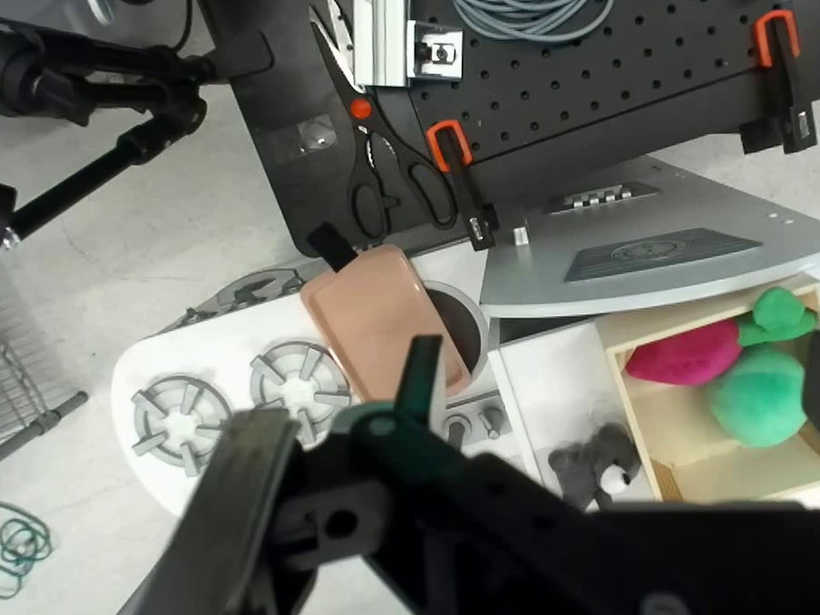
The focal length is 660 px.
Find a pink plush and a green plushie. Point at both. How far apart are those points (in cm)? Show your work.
Pink plush: at (684, 359), depth ≈ 41.5 cm
Green plushie: at (756, 398), depth ≈ 41.2 cm
Difference across the image ≈ 5.0 cm
Depth difference = 41.5 − 41.2 = 0.3 cm
Total distance = √(difference across the image² + depth difference²) = √(5.0² + 0.3²) = 5.0 cm
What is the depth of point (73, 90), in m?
0.34
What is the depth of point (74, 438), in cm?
147.9
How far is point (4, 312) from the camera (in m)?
1.40
